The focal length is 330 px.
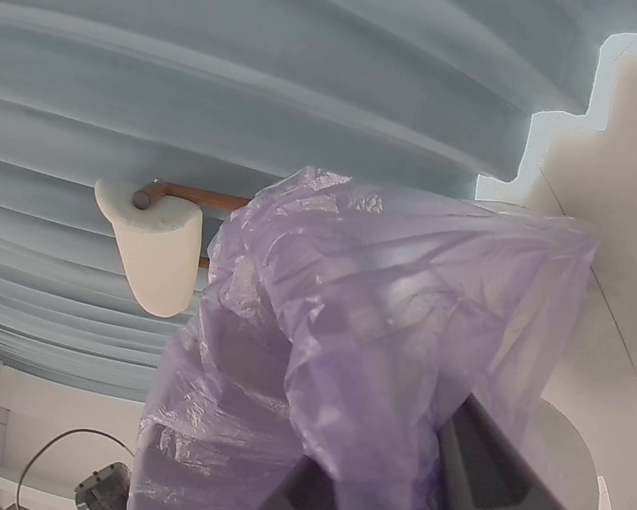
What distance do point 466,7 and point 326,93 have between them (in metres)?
0.237

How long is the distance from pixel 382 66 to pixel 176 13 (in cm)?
32.3

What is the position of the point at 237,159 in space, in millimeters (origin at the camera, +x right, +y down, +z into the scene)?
(-147, -164, 577)

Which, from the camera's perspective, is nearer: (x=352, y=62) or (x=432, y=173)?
(x=352, y=62)

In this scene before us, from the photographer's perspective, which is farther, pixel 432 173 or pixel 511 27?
pixel 432 173

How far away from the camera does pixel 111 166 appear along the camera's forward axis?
2.161 feet

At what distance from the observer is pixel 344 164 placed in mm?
622

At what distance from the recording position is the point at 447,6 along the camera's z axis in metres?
0.337

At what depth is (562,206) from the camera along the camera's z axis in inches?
19.62

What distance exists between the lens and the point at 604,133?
0.409 meters

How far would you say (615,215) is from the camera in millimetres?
387

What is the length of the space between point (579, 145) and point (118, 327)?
167.3 cm

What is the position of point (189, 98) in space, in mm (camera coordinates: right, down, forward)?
(-234, -259, 537)

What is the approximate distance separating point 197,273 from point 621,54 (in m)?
1.059

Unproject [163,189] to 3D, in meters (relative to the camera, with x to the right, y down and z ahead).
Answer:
(-0.258, -0.100, 0.533)

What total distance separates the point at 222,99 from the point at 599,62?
71.8 cm

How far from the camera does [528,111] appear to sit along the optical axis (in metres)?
0.535

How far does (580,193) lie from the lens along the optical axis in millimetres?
458

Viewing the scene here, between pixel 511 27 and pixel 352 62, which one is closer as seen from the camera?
pixel 511 27

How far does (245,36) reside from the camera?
42.2 cm

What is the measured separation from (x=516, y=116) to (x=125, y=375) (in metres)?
2.433
